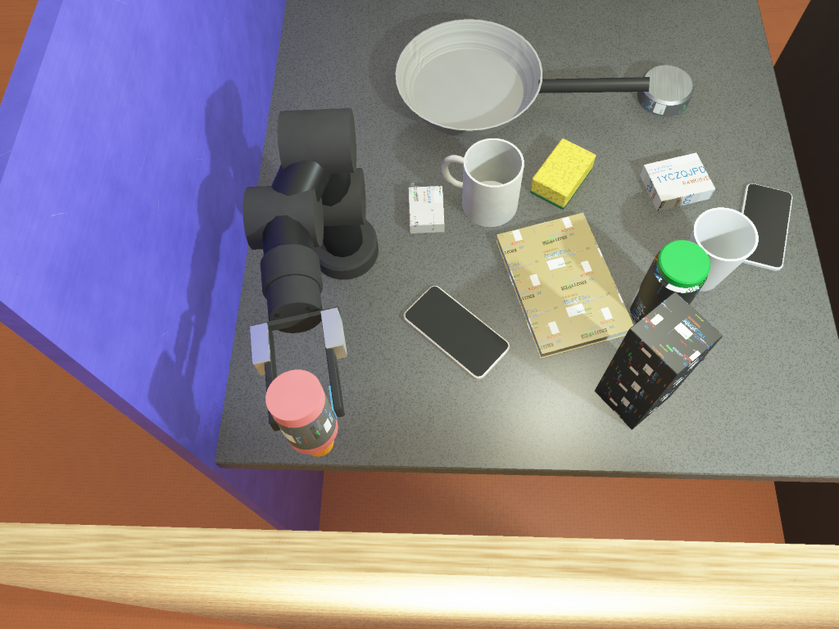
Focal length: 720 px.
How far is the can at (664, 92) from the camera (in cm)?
123.2
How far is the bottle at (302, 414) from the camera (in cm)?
64.1
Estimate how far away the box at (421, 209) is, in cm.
111.3
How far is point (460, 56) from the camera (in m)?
1.240
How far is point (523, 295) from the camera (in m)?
1.022
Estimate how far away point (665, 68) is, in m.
1.173
